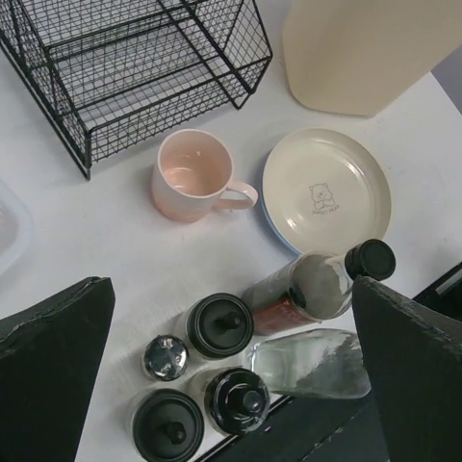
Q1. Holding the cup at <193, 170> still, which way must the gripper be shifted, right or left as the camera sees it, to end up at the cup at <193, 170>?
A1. left

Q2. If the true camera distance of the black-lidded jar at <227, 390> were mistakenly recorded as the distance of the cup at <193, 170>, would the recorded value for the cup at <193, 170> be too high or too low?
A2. too low

